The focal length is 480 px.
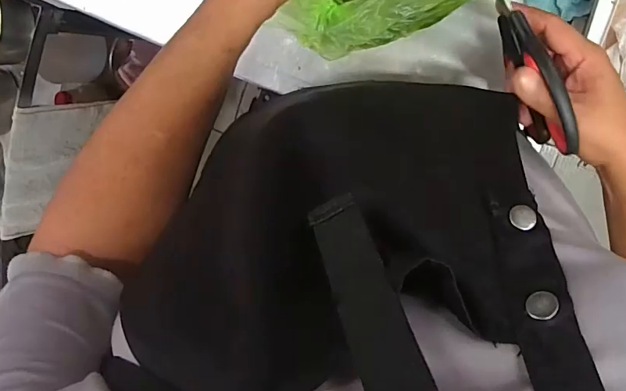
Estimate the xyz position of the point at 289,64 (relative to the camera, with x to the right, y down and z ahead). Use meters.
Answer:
(-0.025, -0.128, 0.467)

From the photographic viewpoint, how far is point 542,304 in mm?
189

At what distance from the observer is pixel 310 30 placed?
412 millimetres

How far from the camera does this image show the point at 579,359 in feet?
0.569

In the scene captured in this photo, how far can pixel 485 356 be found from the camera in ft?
0.610

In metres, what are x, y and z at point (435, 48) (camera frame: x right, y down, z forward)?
(0.116, -0.140, 0.434)

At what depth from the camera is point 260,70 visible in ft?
1.530

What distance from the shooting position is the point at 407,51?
439mm

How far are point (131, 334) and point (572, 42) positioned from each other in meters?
0.328

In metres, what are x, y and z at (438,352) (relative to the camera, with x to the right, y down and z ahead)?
(0.049, 0.068, 0.191)

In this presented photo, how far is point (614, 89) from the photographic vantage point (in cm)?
28.3

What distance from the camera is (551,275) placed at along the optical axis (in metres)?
0.204

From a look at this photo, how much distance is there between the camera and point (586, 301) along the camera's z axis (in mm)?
191
